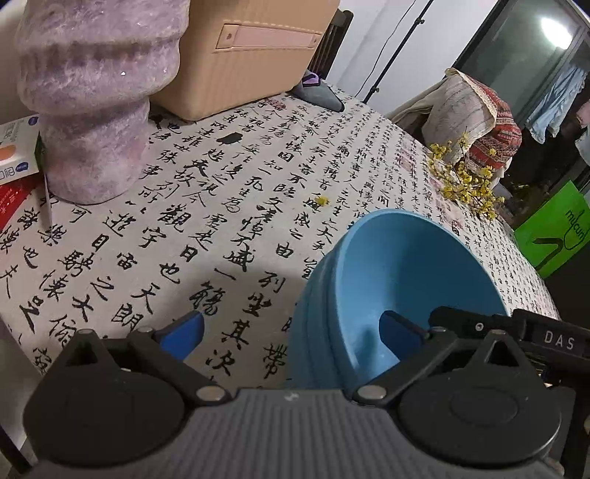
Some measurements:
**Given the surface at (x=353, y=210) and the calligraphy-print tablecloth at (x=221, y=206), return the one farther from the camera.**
The surface at (x=353, y=210)

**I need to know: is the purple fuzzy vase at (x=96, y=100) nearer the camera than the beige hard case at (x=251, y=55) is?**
Yes

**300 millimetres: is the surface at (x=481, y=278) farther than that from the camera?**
No

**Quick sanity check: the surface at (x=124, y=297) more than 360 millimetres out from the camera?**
No

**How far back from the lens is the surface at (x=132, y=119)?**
178 millimetres

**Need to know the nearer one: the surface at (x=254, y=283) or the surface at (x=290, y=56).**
The surface at (x=254, y=283)

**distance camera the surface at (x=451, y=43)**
1261 millimetres

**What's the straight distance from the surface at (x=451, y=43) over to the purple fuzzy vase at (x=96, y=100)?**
2092 millimetres

